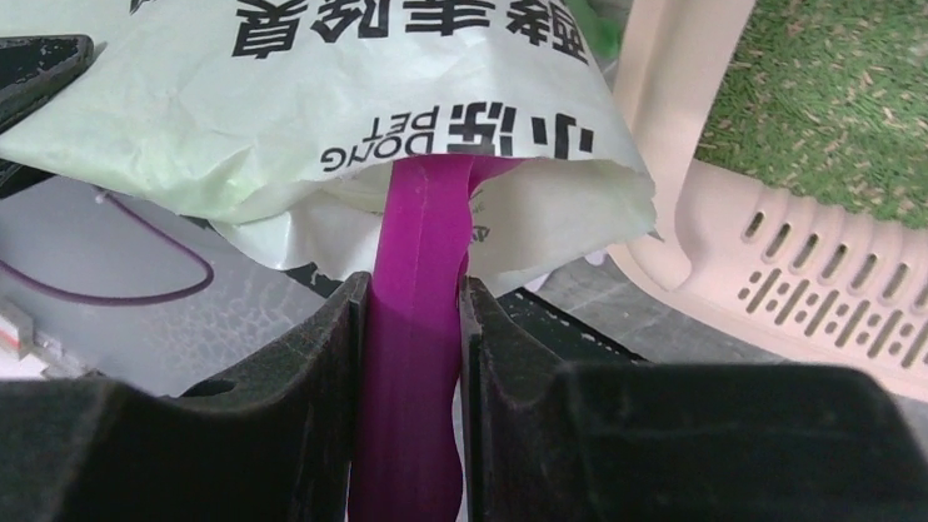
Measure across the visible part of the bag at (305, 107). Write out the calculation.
Actual size ≈ 15.3 cm
Opposite edges: (44, 107), (613, 107)
Size in pixels = 613 − 44 = 569 px
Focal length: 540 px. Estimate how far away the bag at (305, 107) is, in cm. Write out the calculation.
Distance from the camera = focal length × actual size ÷ size in pixels = 540 × 15.3 ÷ 569 = 14.5 cm
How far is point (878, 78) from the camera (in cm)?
25.8
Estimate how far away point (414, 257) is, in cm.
12.8
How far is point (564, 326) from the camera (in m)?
0.411
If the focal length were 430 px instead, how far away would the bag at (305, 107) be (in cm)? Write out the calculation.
Distance from the camera = focal length × actual size ÷ size in pixels = 430 × 15.3 ÷ 569 = 11.6 cm
